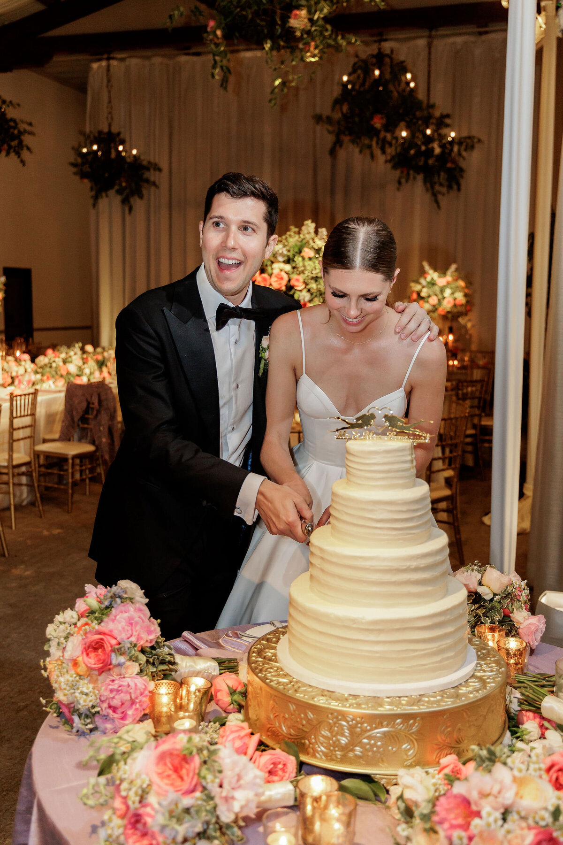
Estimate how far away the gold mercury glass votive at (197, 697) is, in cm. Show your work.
Edges: (198, 676), (198, 723)
Actual span ≈ 8.6 cm
Span in the image = 723 - 676 = 47 px
Focal length ≈ 760 px
Depth = focal length × actual span / span in the image = 760 × 8.6 / 47 = 139.1 cm
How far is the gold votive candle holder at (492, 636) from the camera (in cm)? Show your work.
Edges: (477, 625), (499, 639)
Actual span ≈ 5.9 cm
Span in the image = √((499 - 477)² + (639 - 625)²) = 26 px
Depth = focal length × actual span / span in the image = 760 × 5.9 / 26 = 172.5 cm
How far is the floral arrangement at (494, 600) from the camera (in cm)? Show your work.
Edges: (454, 572), (535, 647)
Actual span ≈ 26.3 cm
Span in the image = √((535 - 454)² + (647 - 572)²) = 110 px
Depth = focal length × actual span / span in the image = 760 × 26.3 / 110 = 181.7 cm
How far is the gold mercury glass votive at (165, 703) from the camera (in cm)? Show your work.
Edges: (164, 679), (161, 732)
Actual span ≈ 9.5 cm
Span in the image = √((164 - 161)² + (732 - 679)²) = 53 px
Depth = focal length × actual span / span in the image = 760 × 9.5 / 53 = 136.2 cm
